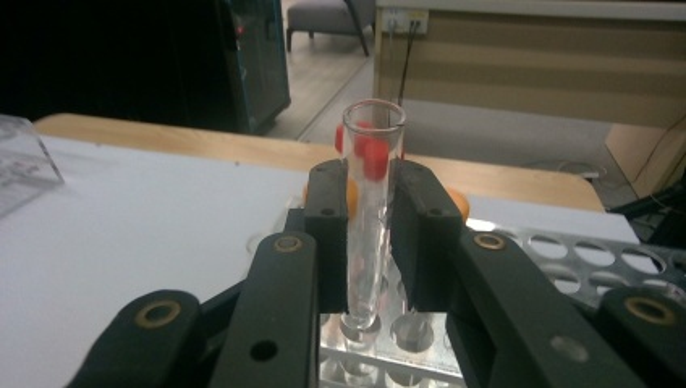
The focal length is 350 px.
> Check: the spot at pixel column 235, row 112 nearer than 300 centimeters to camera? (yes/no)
yes
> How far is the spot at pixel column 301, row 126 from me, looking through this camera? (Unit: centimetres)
about 203 centimeters
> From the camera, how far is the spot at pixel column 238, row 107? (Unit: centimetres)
about 156 centimeters
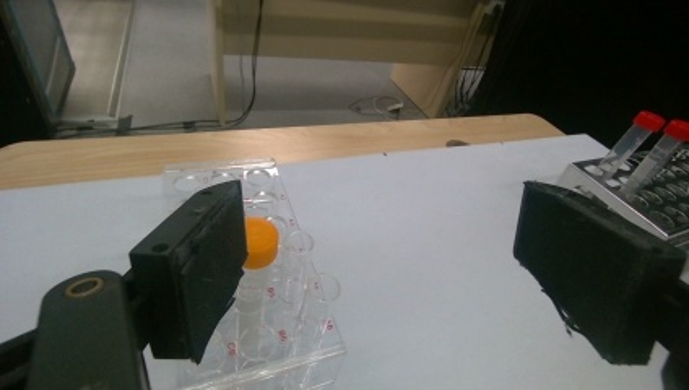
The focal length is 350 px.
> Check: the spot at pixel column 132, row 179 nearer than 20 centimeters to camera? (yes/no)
no
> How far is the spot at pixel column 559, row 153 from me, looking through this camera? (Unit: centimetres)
about 52 centimeters
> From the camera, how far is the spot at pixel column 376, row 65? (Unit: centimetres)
about 250 centimeters
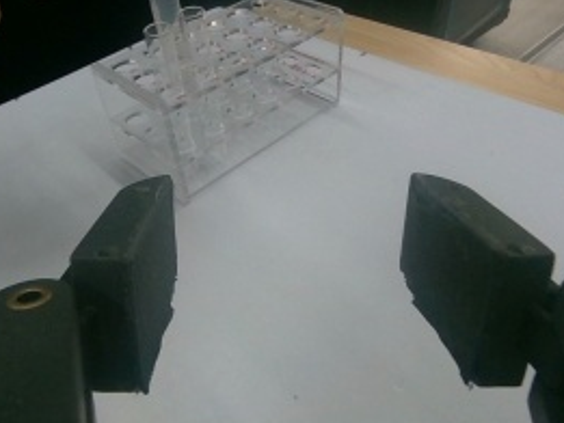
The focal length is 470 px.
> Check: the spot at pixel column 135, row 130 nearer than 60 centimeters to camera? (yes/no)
yes
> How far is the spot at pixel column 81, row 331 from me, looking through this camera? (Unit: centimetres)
about 7 centimeters
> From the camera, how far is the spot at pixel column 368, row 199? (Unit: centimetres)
about 29 centimeters
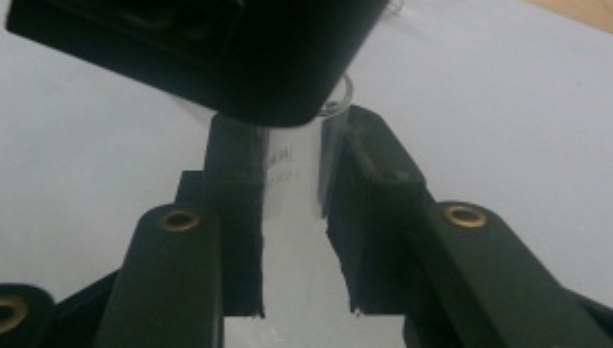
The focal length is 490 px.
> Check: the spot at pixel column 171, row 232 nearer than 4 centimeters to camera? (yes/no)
no
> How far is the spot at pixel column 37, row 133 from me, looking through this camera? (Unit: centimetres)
about 24 centimeters
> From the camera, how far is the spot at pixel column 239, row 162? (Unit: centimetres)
about 8 centimeters
